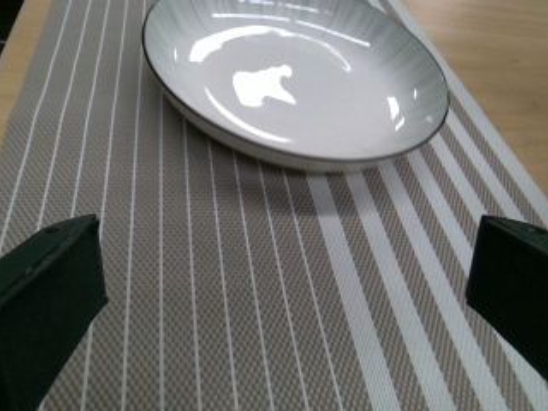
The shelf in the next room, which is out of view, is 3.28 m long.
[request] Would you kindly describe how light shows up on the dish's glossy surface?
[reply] As bright white reflections.
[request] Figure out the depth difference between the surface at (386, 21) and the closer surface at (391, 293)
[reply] The distance from the camera to the surface at (386, 21) exceeds that to the surface at (391, 293) by 9.3 centimeters.
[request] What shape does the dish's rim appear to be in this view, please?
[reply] Oval, with a rounded outline.
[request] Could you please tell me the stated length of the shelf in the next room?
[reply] 3.28 m
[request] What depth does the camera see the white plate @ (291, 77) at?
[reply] Along the camera's viewing axis, the white plate @ (291, 77) is 25.1 centimeters out.
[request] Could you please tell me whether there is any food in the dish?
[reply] No, the dish is empty.
